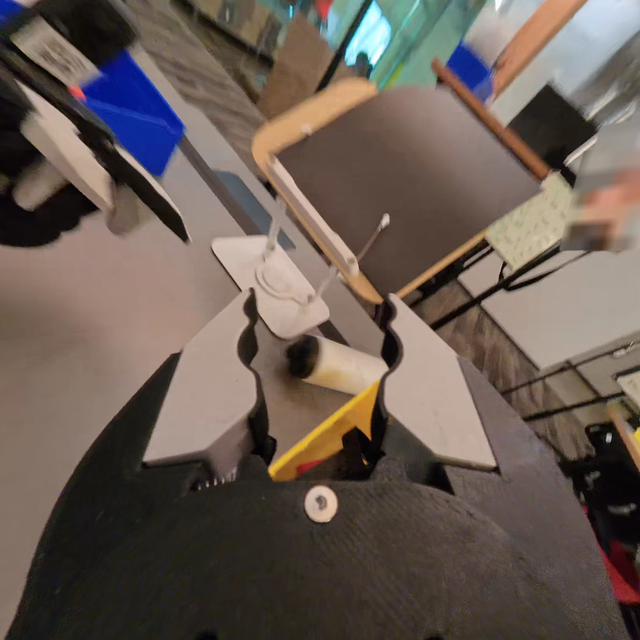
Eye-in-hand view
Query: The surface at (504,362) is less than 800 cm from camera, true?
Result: Yes.
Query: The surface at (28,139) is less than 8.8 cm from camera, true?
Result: No.
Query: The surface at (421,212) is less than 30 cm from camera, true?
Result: No.
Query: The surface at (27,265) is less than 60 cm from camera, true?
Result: Yes.
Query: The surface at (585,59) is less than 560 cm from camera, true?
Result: Yes.
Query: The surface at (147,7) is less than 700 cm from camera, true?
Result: Yes.
